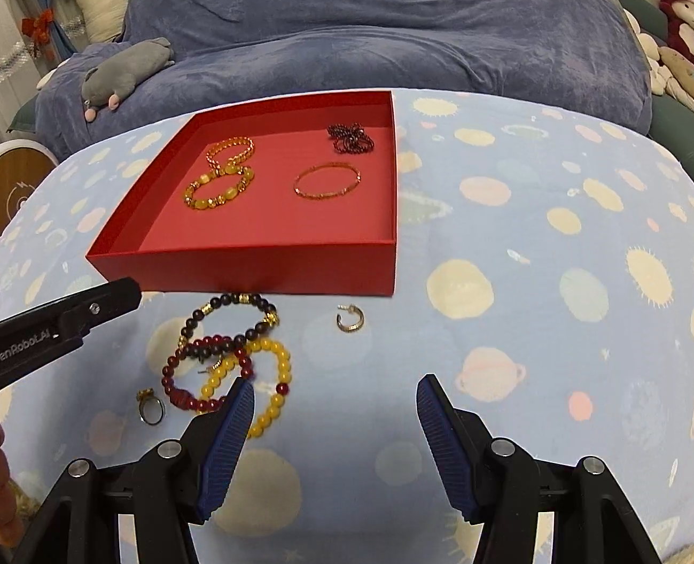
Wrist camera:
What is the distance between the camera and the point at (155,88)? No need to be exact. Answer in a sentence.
The distance between the lens and the point at (155,88) is 83 cm.

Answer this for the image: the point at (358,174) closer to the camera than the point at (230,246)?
No.

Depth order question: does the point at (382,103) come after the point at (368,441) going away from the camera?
Yes.

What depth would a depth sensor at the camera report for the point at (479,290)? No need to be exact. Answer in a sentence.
The point at (479,290) lies at roughly 21 cm from the camera.

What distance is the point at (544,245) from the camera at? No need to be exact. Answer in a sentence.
The distance between the camera and the point at (544,245) comes out to 23 cm.

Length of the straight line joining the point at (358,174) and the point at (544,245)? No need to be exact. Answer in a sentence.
The 3D distance between the point at (358,174) and the point at (544,245) comes to 17 cm.

